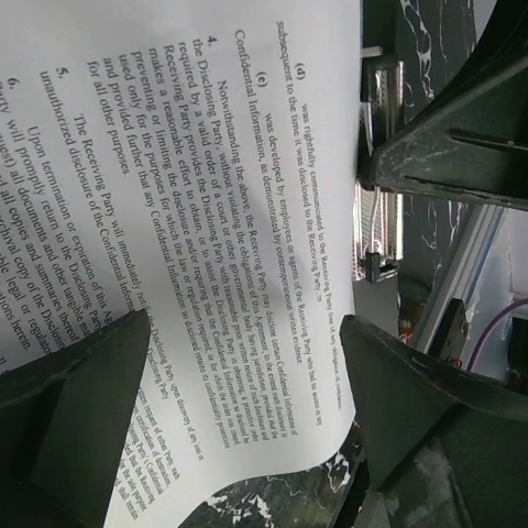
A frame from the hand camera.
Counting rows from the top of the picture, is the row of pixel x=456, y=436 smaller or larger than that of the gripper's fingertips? larger
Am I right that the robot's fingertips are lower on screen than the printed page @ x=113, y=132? yes
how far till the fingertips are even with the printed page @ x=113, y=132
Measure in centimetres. 3.3 centimetres
